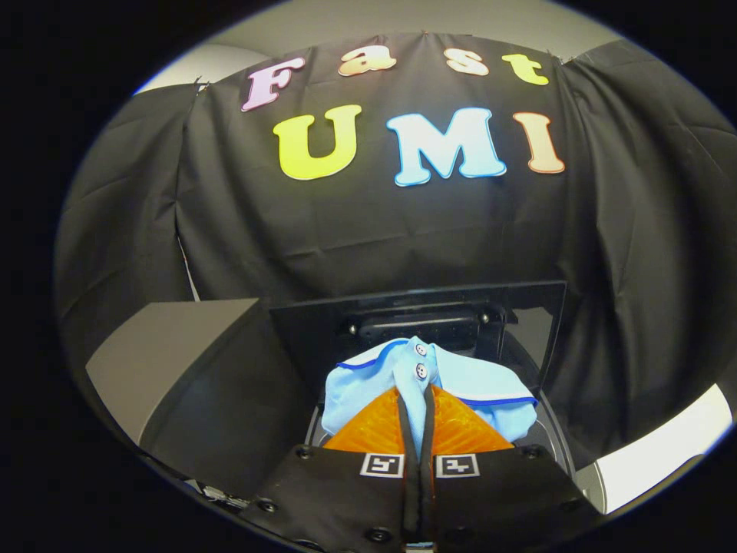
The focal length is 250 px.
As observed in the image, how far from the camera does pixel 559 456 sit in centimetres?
16.2

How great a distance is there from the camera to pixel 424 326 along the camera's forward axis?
0.809 feet

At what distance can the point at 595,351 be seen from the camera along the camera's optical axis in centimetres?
62.2

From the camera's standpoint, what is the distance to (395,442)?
7.5 cm

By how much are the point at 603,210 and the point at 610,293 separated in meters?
0.324

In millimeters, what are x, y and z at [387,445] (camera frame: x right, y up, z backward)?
(3, -71, -74)

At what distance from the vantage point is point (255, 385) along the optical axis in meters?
0.271

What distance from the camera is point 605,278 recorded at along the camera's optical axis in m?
0.557

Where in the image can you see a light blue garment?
[489,387]

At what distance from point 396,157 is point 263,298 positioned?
0.746 m

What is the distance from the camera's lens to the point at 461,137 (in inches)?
25.49

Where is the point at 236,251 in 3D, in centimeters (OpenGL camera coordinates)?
(-50.9, 11.1, -86.4)

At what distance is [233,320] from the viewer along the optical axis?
274 millimetres

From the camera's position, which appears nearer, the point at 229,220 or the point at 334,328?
the point at 334,328

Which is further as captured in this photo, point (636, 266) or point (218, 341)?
point (636, 266)

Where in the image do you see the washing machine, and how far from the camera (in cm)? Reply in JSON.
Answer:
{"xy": [293, 369], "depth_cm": 34.4}

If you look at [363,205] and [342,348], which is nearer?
[342,348]

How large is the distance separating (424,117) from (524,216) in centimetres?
51.4

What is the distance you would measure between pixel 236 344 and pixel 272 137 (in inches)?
33.45
